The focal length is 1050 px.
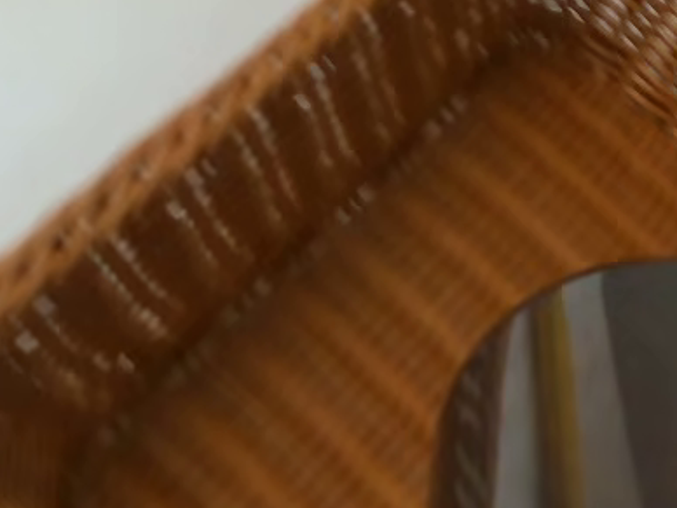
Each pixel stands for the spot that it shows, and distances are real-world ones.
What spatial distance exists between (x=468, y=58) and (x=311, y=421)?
14.1 cm

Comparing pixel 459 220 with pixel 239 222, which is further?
pixel 459 220

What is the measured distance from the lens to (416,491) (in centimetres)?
31.6

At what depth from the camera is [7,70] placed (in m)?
0.355

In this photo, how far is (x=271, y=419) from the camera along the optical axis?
31.7cm

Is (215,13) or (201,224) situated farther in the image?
(215,13)

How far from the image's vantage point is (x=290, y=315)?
33.3 cm

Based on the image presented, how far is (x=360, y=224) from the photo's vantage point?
0.349 metres

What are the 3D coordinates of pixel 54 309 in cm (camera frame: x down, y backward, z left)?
(1.4, -27.5, 7.3)

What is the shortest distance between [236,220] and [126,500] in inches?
3.41

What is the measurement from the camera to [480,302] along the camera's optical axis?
1.130 feet

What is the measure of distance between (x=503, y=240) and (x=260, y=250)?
0.084m

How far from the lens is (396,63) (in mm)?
337

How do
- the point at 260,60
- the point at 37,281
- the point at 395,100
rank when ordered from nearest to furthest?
the point at 37,281 → the point at 260,60 → the point at 395,100

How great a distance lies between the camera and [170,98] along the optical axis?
0.361 metres

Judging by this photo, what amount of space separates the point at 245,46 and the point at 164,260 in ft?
0.350

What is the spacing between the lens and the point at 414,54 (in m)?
0.342

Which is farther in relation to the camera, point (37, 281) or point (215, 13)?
point (215, 13)

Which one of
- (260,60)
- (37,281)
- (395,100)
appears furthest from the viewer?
(395,100)

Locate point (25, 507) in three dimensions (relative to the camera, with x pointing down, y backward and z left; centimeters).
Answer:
(6.9, -28.8, 8.5)

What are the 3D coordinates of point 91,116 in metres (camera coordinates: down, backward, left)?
(-0.045, -0.353, 0.081)

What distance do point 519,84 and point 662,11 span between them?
0.054 metres

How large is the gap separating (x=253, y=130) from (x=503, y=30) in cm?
12.5
